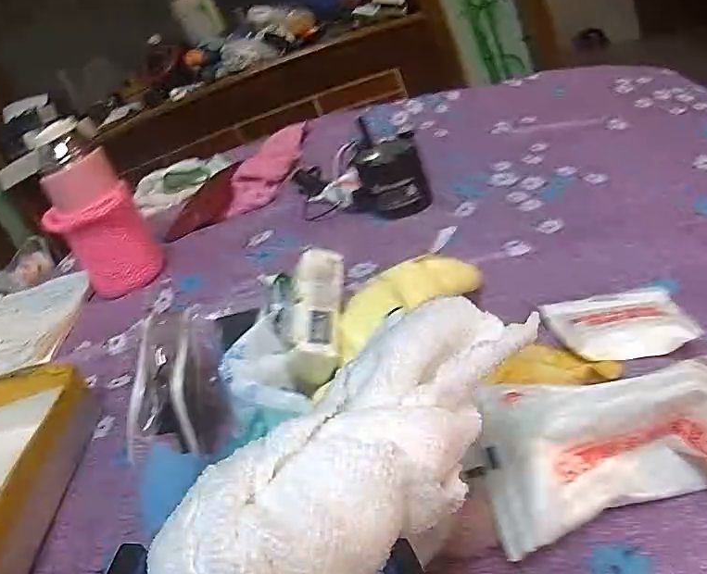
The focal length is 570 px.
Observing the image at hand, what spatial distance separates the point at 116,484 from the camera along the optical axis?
0.288m

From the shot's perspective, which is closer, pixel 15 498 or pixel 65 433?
pixel 15 498

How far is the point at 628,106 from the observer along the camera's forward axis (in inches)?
21.82

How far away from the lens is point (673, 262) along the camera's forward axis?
1.013 feet

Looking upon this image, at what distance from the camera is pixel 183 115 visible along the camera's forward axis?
1262 millimetres

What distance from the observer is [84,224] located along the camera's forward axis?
0.480 metres

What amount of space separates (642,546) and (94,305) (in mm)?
521

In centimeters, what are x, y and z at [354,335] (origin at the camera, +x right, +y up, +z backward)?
(0.0, -2.2, -26.3)

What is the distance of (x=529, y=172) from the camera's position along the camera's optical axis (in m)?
0.476

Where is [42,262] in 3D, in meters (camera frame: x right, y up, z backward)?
(-0.722, 0.085, -1.204)

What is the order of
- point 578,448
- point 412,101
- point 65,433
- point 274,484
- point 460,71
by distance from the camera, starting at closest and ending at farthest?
point 274,484 < point 578,448 < point 65,433 < point 412,101 < point 460,71

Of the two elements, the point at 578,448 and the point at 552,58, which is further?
the point at 552,58

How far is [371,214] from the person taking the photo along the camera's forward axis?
49.2cm

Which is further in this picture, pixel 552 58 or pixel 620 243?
pixel 552 58

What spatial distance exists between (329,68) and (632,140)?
86.7 cm

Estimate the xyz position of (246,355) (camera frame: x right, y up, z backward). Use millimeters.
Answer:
(-48, -30, -250)

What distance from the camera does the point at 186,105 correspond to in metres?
1.248

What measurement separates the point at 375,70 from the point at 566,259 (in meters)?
1.000

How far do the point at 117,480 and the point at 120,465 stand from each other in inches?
0.52

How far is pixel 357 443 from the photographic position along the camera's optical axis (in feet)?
0.370

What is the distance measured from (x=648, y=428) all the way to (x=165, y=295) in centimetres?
40.1

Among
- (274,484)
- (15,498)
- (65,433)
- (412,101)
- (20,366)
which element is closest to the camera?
(274,484)

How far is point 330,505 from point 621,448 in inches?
5.15
